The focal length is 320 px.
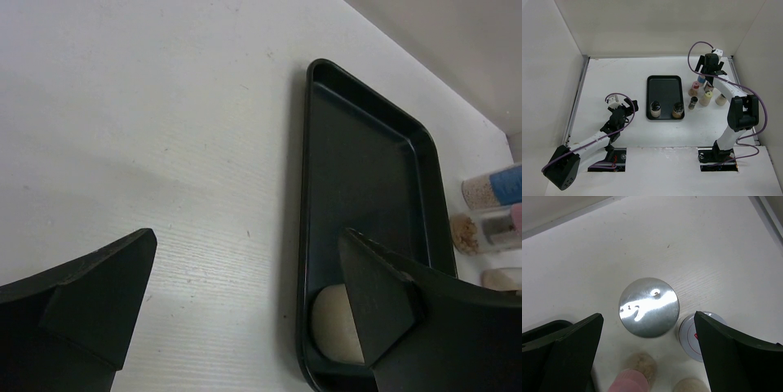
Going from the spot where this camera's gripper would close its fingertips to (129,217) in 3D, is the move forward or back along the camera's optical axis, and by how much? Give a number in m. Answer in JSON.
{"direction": "forward", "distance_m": 0.066}

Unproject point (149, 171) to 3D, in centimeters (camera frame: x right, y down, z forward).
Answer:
(-7.8, -2.1, 23.3)

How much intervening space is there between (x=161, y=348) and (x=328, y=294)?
143 mm

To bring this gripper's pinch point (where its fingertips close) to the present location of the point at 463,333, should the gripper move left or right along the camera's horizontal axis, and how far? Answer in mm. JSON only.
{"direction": "right", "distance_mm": 44}

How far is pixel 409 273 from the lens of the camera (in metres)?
0.09

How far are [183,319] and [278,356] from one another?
82 mm

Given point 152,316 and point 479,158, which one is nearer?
point 152,316

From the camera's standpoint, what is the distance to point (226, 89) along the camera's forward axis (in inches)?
11.84

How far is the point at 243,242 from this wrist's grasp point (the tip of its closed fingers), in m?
0.11

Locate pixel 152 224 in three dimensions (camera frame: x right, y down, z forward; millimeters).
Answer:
(-72, 17, 223)

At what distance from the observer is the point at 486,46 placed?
56.7cm

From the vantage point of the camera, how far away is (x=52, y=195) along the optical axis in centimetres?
19.4

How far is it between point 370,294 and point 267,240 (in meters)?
0.17

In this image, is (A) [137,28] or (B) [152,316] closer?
(B) [152,316]

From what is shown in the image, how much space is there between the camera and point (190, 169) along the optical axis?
25.3cm

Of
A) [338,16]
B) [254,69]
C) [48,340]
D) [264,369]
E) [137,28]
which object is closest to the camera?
[48,340]

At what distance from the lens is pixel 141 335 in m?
0.20

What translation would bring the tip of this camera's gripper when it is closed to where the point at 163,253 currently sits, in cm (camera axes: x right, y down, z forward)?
(-5.9, 2.0, 7.1)

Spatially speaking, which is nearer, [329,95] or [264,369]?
[264,369]

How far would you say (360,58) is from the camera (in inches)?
18.31

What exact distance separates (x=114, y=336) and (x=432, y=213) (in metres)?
0.42

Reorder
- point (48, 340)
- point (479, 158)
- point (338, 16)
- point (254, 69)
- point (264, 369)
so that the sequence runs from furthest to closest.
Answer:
point (479, 158)
point (338, 16)
point (254, 69)
point (264, 369)
point (48, 340)

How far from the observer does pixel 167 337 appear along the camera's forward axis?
20.5 centimetres

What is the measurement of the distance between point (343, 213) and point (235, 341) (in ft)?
0.57

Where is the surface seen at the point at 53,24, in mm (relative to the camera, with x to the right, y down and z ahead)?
(-147, -128, 229)

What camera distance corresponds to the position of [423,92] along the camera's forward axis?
55.2cm

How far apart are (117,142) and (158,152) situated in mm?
29
